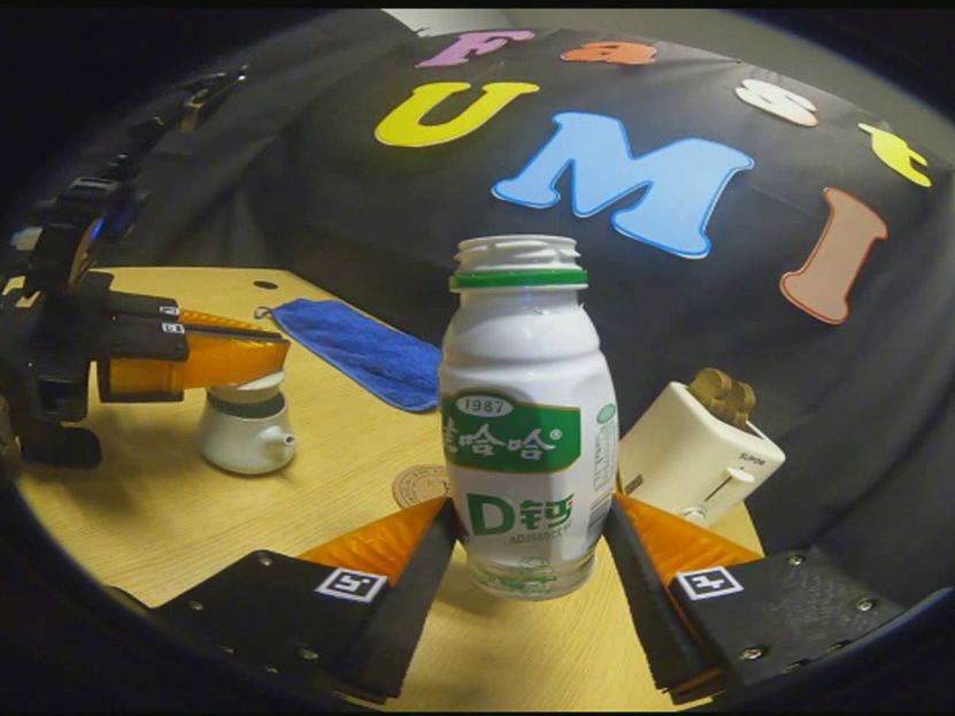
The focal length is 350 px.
> Any idea how wide the white bottle is?
0.056 m
> Determine whether the small white teapot or the white bottle is closer to the camera.
The white bottle
